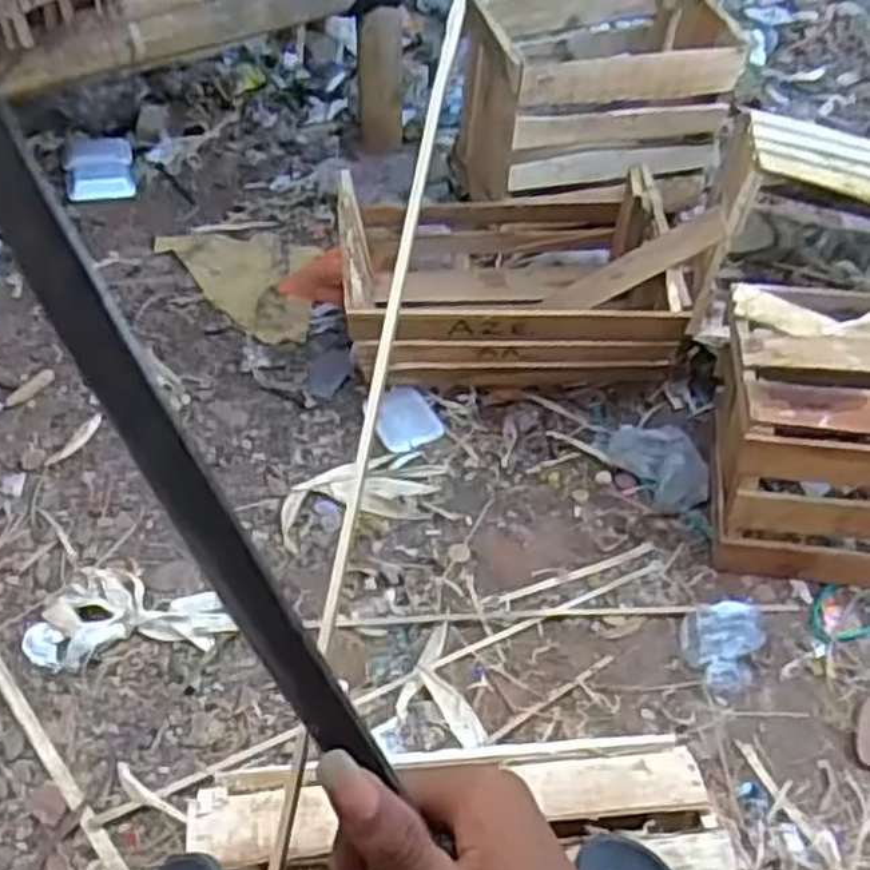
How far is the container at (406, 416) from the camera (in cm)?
189.8
